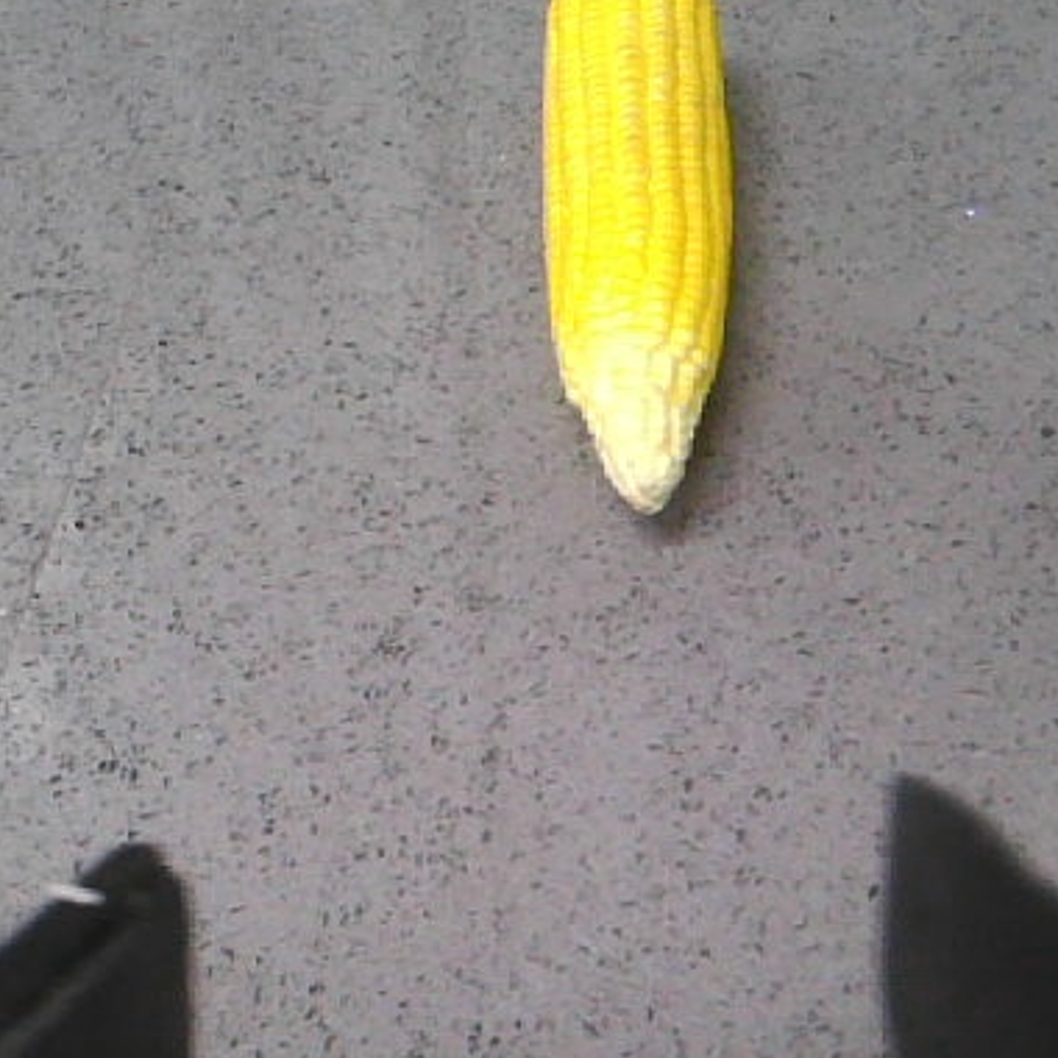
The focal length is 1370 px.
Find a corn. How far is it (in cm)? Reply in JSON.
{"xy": [636, 157], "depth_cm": 33.0}
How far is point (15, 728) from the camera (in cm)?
29.4
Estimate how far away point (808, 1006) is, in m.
0.256
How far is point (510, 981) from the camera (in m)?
0.260
